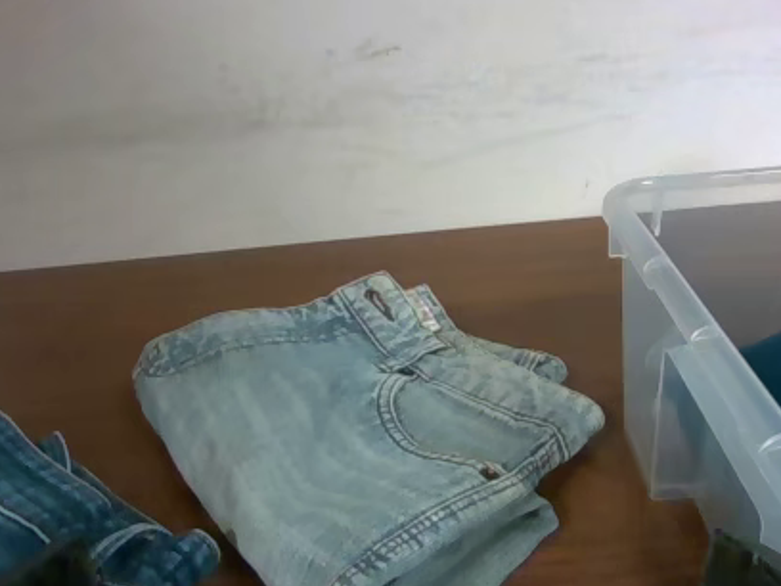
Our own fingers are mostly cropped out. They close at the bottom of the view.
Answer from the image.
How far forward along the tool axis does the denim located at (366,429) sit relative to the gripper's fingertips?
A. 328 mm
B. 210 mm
B
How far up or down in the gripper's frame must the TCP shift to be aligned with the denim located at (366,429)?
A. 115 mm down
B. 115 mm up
A
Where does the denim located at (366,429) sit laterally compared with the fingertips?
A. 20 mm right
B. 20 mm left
B
